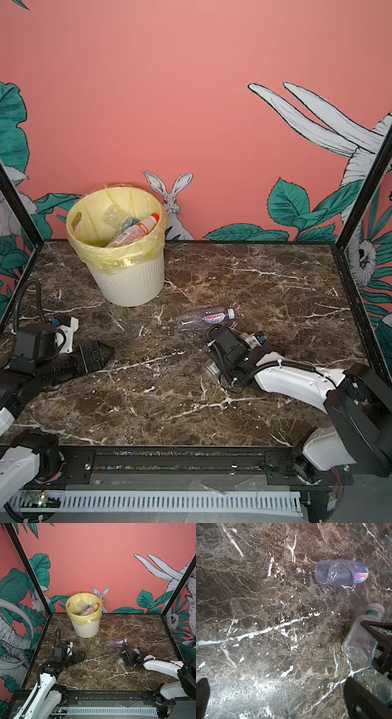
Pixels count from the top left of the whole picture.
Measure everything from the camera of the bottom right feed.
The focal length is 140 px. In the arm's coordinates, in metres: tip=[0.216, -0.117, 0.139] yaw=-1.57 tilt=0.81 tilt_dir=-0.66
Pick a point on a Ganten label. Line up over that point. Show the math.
Ganten label: pixel (361, 577)
Going straight down, the gripper lands at: (225, 655)
Error right in the image ≈ 0.304 m
Error up in the image ≈ 0.153 m
Image right, in the arm's axes = (cos(yaw), sin(yaw)) = (cos(-1.57), sin(-1.57)) = (0.001, -1.000)
Image up, in the arm's axes = (-sin(yaw), cos(yaw)) = (1.000, 0.001)
Move = error right * image right + error up * image up = 0.304 * (0.001, -1.000) + 0.153 * (1.000, 0.001) = (0.153, -0.304) m
New position = tip + move = (0.216, -0.117) + (0.153, -0.304) = (0.369, -0.421) m
Length of the move = sqrt(0.153^2 + (-0.304)^2) = 0.340 m
Lined up before the move (within 0.02 m)? 0.340 >= 0.02, so no
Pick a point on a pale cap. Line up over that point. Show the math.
Pale cap: pixel (379, 608)
Going straight down, the gripper lands at: (225, 655)
Error right in the image ≈ 0.378 m
Error up in the image ≈ 0.085 m
Image right, in the arm's axes = (cos(yaw), sin(yaw)) = (cos(-1.57), sin(-1.57)) = (0.001, -1.000)
Image up, in the arm's axes = (-sin(yaw), cos(yaw)) = (1.000, 0.001)
Move = error right * image right + error up * image up = 0.378 * (0.001, -1.000) + 0.085 * (1.000, 0.001) = (0.085, -0.378) m
New position = tip + move = (0.216, -0.117) + (0.085, -0.378) = (0.301, -0.495) m
Length of the move = sqrt(0.085^2 + (-0.378)^2) = 0.387 m
Lined up before the move (within 0.02 m)? 0.387 >= 0.02, so no
